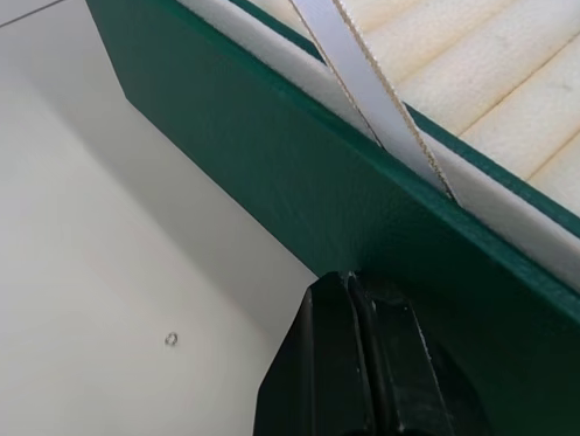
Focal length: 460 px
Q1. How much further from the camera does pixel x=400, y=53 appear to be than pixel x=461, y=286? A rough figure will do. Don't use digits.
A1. thirty-two millimetres

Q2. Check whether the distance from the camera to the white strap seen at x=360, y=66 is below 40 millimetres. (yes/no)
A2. no

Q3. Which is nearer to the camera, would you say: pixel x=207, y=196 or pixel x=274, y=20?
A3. pixel x=274, y=20

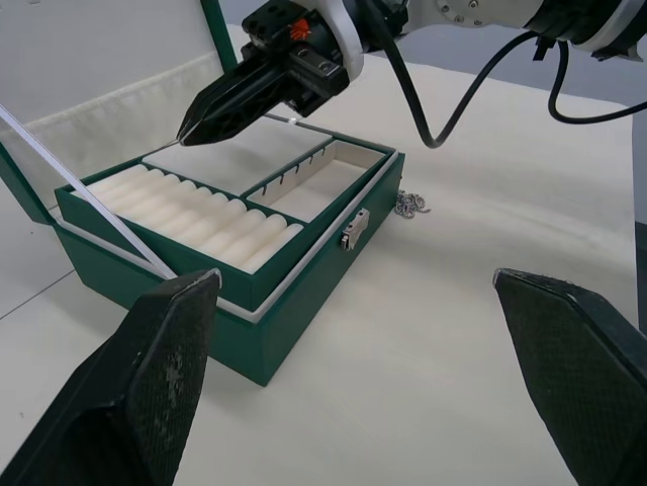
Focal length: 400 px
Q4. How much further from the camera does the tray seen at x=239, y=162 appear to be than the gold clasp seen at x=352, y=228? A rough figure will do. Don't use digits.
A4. fifty-three millimetres

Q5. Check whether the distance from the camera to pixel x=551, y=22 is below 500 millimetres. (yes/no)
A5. yes

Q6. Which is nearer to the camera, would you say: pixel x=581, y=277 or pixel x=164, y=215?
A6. pixel x=164, y=215

